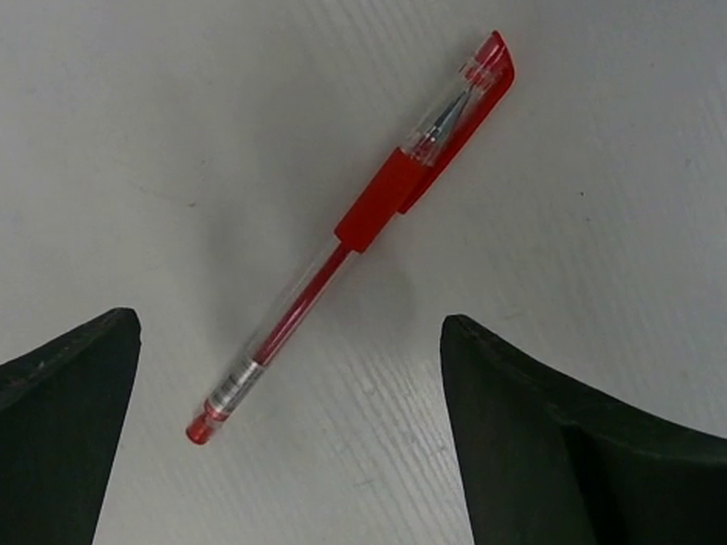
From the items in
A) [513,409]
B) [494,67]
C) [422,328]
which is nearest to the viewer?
[513,409]

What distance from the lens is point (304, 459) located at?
0.190 meters

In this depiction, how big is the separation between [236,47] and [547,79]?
0.082 meters

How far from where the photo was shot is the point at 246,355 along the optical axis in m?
0.183

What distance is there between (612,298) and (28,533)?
0.143m

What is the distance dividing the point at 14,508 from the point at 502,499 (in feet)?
0.254

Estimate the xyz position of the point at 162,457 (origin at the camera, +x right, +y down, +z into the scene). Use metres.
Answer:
(-0.067, 0.062, 0.199)

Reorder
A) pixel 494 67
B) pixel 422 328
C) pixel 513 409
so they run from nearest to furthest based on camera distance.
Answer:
pixel 513 409
pixel 494 67
pixel 422 328

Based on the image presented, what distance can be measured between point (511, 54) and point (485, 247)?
5.0 cm

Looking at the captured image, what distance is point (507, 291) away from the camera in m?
0.168

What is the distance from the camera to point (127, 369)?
13.8cm

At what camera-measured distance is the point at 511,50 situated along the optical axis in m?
0.153

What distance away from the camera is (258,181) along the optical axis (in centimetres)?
17.0

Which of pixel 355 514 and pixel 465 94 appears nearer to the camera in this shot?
pixel 465 94

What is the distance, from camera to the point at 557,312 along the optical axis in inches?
6.58

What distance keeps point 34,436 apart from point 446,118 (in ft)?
0.382

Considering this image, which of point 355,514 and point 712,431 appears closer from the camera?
point 712,431

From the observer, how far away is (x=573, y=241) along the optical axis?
0.162 meters

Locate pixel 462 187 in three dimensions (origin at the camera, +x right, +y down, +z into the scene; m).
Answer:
(0.026, -0.023, 0.163)

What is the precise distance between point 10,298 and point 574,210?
17.8cm

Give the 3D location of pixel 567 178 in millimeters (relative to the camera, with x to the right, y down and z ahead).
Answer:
(52, -24, 158)

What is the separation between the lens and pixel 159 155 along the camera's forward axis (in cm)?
17.3
